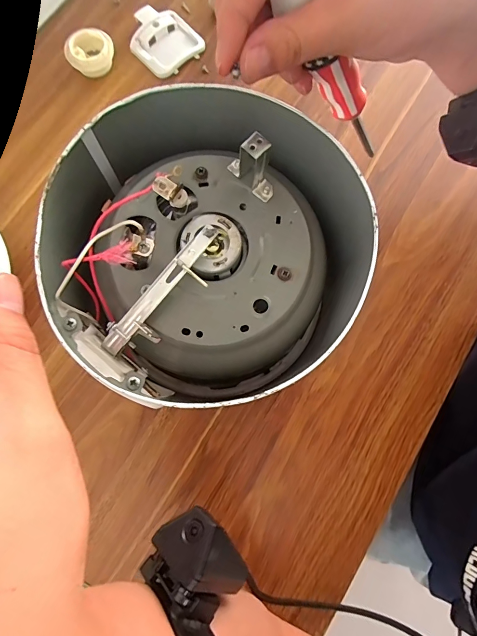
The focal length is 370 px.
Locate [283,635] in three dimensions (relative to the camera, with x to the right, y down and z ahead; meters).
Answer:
(0.031, 0.215, 0.253)

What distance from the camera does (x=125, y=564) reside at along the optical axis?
1.071ft

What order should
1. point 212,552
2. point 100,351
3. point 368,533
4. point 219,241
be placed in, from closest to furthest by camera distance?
point 212,552, point 100,351, point 219,241, point 368,533

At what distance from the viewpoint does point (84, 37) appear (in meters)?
0.431

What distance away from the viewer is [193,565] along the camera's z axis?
180 mm

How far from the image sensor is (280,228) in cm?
25.5

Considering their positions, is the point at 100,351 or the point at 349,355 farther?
the point at 349,355

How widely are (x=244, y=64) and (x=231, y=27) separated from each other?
0.016m

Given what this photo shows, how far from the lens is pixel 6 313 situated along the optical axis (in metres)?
0.129

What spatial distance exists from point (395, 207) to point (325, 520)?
0.318m

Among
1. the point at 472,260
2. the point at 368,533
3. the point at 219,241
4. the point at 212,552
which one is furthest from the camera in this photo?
the point at 472,260

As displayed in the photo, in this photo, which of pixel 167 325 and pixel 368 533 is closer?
pixel 167 325

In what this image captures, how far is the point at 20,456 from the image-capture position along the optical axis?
11.0cm

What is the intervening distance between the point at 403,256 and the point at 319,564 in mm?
303

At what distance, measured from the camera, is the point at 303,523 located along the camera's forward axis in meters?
0.330

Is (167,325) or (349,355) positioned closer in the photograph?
(167,325)

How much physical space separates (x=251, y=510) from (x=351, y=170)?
29.0 centimetres

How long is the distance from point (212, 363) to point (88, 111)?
358 mm

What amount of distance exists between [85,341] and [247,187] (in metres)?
0.148

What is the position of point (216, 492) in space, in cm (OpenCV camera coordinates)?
(-2.0, 15.8, 33.7)

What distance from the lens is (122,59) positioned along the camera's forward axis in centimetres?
45.0

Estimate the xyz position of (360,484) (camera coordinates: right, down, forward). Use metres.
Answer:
(0.111, 0.152, 0.339)

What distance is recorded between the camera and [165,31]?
0.442 m
